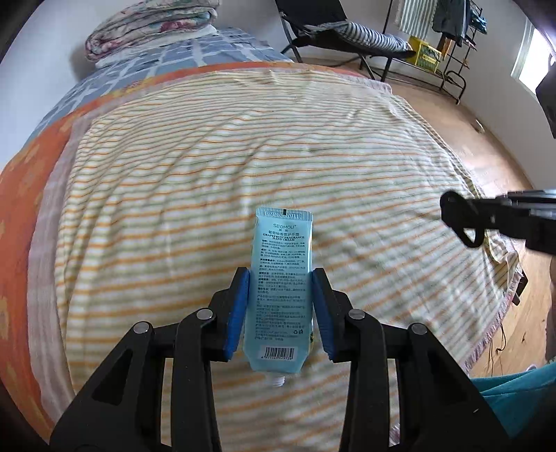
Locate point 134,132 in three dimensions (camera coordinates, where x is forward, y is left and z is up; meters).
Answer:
(0.198, 0.173, 0.103)

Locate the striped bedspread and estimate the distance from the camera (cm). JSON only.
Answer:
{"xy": [208, 180], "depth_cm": 17.1}

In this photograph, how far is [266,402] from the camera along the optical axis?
92mm

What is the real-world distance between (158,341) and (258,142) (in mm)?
190

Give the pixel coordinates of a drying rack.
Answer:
(464, 59)

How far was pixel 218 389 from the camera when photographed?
93 mm

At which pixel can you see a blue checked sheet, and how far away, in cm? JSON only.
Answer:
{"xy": [180, 59], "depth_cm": 49.6}

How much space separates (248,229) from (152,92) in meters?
0.289

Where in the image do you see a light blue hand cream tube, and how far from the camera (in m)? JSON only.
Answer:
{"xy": [280, 278], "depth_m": 0.116}

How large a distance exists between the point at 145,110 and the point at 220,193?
0.640ft

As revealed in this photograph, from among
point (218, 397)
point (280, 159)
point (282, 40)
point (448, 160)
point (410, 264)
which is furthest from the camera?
point (282, 40)

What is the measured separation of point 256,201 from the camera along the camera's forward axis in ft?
0.542

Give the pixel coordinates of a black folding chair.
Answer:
[316,11]

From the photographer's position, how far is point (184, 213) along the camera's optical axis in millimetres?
152

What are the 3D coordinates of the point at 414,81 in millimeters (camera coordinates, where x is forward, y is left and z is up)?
(1586, -1440, 1464)

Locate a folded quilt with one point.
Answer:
(149,27)

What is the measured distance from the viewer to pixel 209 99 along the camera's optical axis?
0.805 ft

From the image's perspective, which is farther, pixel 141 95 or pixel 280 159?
pixel 141 95

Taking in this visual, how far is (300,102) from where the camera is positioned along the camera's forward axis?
0.863 ft

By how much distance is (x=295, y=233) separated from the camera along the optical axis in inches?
5.16

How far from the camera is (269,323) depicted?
0.339ft

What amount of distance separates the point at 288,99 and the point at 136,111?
218 mm
